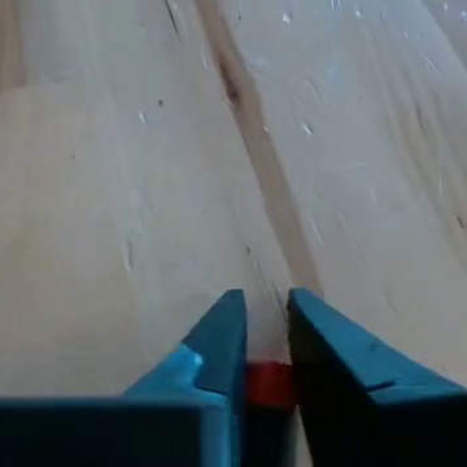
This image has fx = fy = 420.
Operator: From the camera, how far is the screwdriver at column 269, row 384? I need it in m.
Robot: 0.098 metres.
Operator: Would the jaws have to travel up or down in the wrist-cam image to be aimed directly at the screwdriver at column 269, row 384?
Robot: Down.
